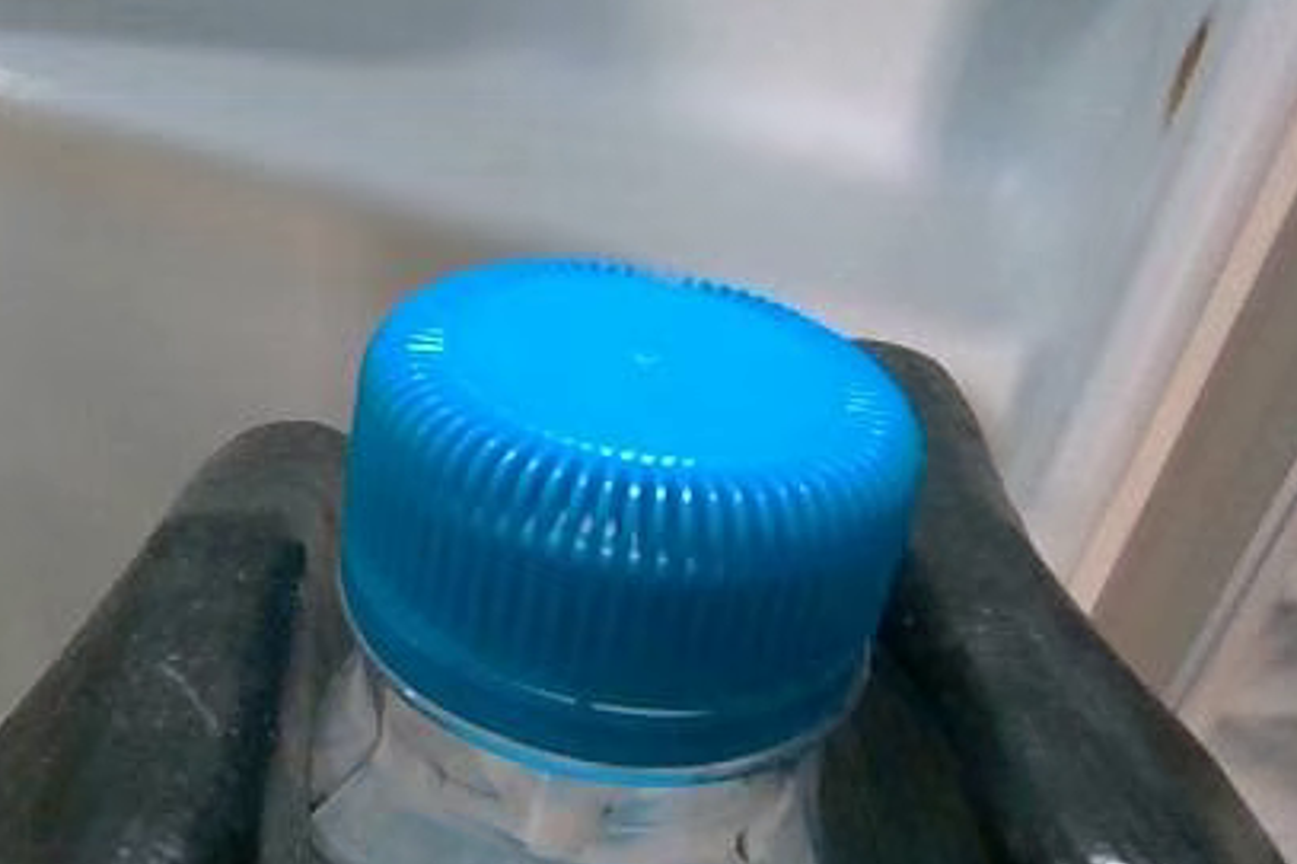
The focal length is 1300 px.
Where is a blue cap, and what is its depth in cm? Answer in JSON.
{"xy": [635, 483], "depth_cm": 6.0}
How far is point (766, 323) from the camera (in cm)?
7.6
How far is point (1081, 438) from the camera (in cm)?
21.2
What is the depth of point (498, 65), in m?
0.274
